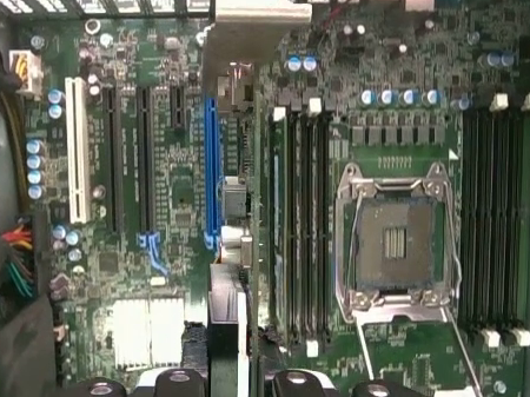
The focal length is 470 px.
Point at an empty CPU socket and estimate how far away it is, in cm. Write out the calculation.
Position in the image: (395, 239)
Edges: (394, 177), (394, 303)
Size in the image = 303 − 177 = 126 px
True size ≈ 8.1 cm
Distance = focal length × true size ÷ size in the image = 470 × 8.1 ÷ 126 = 30.2 cm
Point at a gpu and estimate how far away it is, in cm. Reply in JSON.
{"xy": [225, 381], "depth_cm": 12.7}
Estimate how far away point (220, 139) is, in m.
0.288
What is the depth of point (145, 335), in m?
0.295
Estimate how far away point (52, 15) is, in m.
0.276
